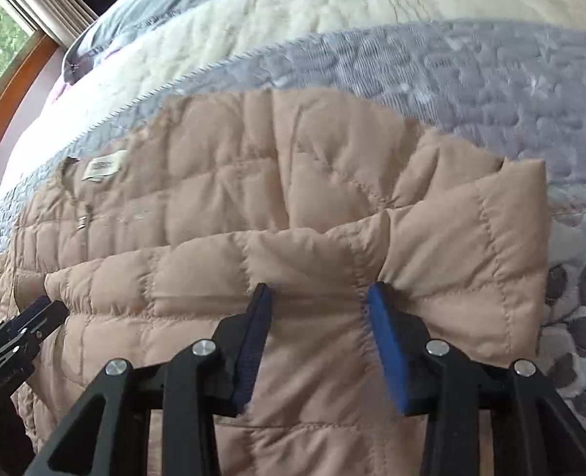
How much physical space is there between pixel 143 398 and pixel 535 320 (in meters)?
0.129

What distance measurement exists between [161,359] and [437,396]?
0.117 m

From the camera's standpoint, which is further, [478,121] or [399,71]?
[399,71]

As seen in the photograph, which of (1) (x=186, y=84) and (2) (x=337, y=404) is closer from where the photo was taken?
(2) (x=337, y=404)

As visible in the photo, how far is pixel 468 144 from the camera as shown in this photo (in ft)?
0.393

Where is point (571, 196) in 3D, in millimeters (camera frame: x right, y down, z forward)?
(147, -19, 106)

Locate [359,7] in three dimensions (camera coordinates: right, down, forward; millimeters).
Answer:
(55, -207, 207)

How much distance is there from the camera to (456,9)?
170 millimetres

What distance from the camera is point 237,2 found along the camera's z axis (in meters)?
0.288

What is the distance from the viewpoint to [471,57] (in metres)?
0.151

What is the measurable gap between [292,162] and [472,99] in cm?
11.6

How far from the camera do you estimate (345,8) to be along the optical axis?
0.212 meters

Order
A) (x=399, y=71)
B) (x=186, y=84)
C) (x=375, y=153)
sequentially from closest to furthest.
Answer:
(x=375, y=153)
(x=399, y=71)
(x=186, y=84)

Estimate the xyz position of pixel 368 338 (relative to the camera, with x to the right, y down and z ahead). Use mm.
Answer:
(28, 38, 107)

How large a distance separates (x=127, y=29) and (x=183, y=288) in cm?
81.7

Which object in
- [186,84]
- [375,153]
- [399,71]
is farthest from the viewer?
[186,84]

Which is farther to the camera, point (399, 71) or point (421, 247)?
point (399, 71)

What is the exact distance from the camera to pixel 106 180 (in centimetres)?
21.9

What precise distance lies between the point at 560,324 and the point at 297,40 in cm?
26.9

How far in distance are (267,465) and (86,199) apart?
9.79 inches

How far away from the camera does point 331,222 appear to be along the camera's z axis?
132 millimetres

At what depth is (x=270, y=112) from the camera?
16.4 cm

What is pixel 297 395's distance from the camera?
0.341ft
